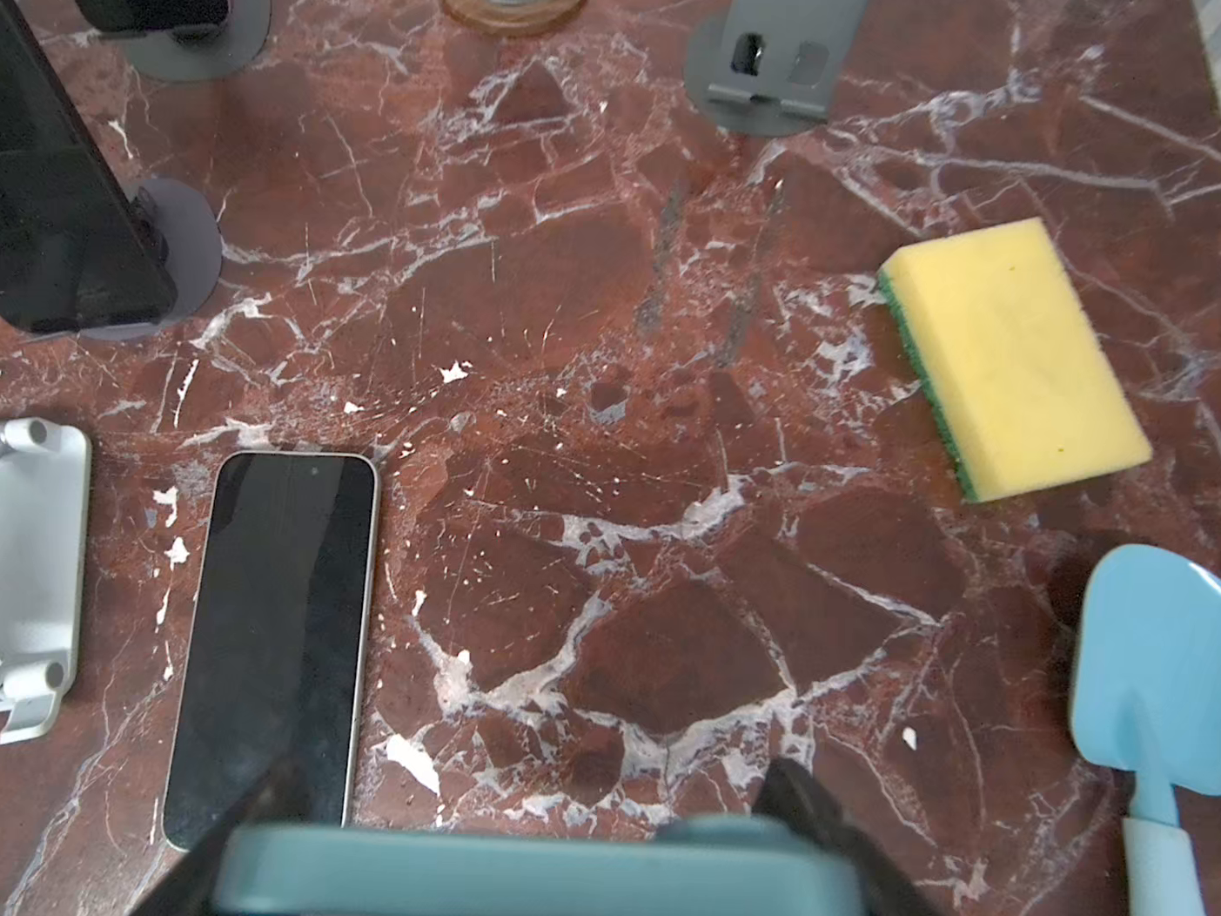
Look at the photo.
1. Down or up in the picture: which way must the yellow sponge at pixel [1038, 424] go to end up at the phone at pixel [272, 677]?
Down.
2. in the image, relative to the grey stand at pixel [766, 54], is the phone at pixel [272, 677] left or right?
Left.
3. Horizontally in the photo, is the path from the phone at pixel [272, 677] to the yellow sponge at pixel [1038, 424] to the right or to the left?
Right.
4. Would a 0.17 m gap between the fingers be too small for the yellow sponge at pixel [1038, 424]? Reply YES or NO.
NO.
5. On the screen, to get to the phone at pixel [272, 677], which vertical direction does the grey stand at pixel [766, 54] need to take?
Down.
